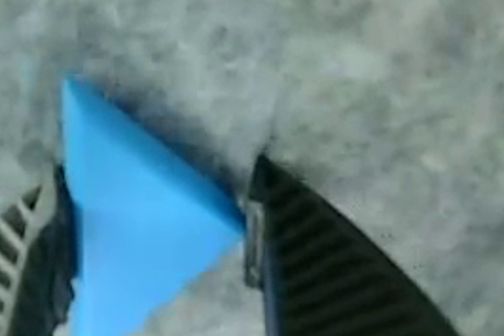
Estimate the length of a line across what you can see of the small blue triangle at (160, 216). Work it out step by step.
True span: about 2.2 cm
Edge pixels: (76, 221), (243, 213)
Apparent span = sqrt((243 - 76)^2 + (221 - 213)^2) = 167 px
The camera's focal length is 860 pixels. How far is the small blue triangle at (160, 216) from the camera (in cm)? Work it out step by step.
Depth = focal length * true span / apparent span = 860 * 2.2 / 167 = 11.3 cm
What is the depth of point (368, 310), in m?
0.094
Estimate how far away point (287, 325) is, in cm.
9.2
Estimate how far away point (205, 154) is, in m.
0.118
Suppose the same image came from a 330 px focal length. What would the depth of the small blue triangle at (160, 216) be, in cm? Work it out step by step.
Depth = focal length * true span / apparent span = 330 * 2.2 / 167 = 4.3 cm
